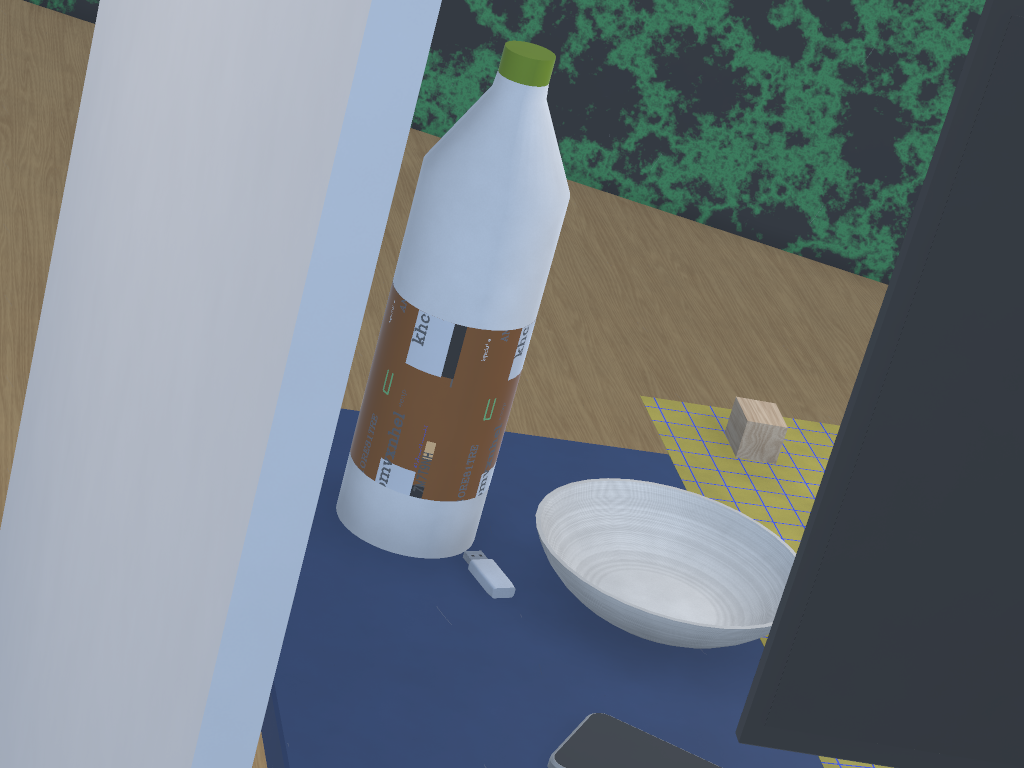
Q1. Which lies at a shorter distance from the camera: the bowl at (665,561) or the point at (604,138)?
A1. The bowl at (665,561) is nearer.

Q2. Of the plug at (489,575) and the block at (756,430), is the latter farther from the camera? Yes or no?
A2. yes

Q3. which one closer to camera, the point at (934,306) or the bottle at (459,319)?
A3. Should be the point at (934,306).

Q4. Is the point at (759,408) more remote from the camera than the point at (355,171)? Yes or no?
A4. yes

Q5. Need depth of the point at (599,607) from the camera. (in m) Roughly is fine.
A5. About 1.4 m from the camera.

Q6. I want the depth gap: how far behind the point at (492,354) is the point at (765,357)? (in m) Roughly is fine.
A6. Depth difference is 2.5 m.

